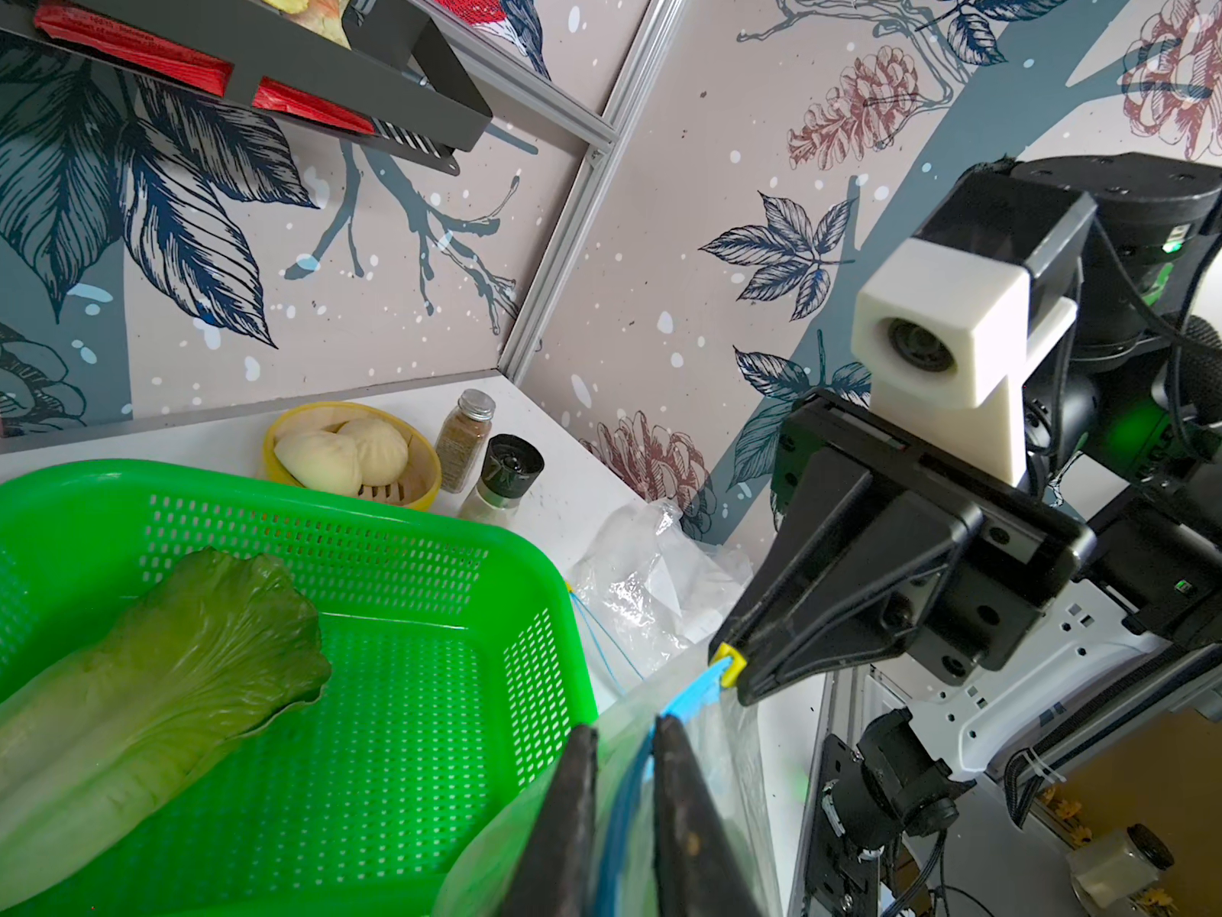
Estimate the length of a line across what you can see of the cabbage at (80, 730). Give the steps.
Physical size ≈ 8.4 cm
Edge pixels: (40, 674), (143, 819)
Size in pixels = √((143 − 40)² + (819 − 674)²) = 178 px
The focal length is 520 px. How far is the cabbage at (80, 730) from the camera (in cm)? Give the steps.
Depth = focal length × physical size ÷ size in pixels = 520 × 8.4 ÷ 178 = 24.5 cm
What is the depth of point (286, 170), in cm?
52.5
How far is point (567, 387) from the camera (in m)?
0.984
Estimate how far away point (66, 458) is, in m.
0.433
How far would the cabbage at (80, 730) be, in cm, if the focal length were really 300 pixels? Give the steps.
Depth = focal length × physical size ÷ size in pixels = 300 × 8.4 ÷ 178 = 14.2 cm
